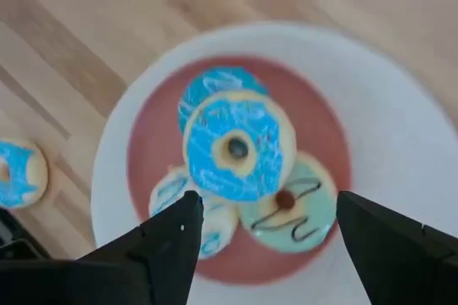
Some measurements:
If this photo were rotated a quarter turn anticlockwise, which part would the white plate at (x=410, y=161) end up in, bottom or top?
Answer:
Top.
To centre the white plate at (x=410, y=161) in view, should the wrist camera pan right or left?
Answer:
Right.
